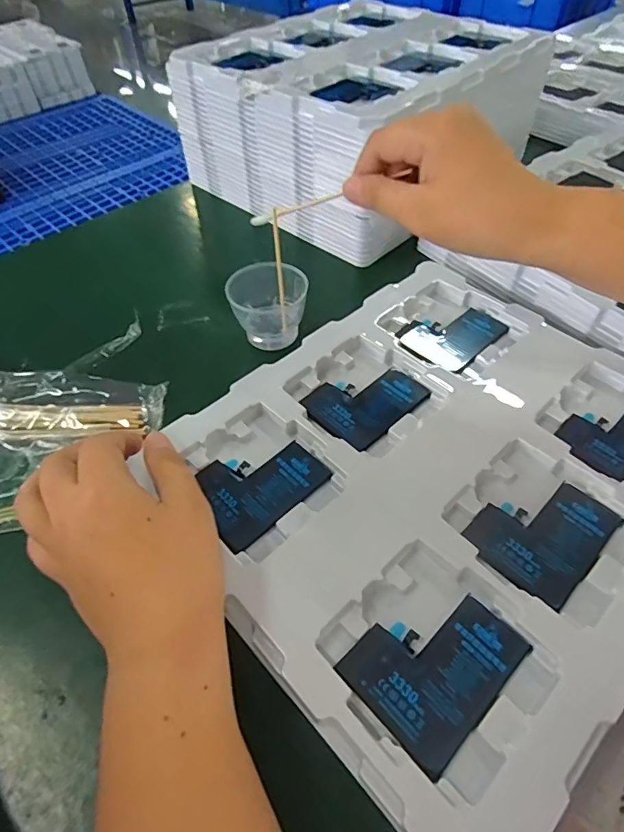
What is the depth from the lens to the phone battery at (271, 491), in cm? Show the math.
Edge pixels: (221, 541), (318, 459)
Physical size across the line of sight ≈ 8.0 cm
Apparent size = √((318 − 221)² + (541 − 459)²) = 127 px
Focal length ≈ 480 px
Distance from the camera = focal length × physical size ÷ apparent size = 480 × 8.0 ÷ 127 = 30.2 cm
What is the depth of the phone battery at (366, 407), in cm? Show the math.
Edge pixels: (328, 433), (402, 372)
Physical size across the line of sight ≈ 6.8 cm
Apparent size = √((402 − 328)² + (433 − 372)²) = 96 px
Distance from the camera = focal length × physical size ÷ apparent size = 480 × 6.8 ÷ 96 = 34.0 cm
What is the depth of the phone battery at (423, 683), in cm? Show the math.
Edge pixels: (494, 614), (386, 728)
Physical size across the line of sight ≈ 7.7 cm
Apparent size = √((494 − 386)² + (728 − 614)²) = 157 px
Distance from the camera = focal length × physical size ÷ apparent size = 480 × 7.7 ÷ 157 = 23.5 cm
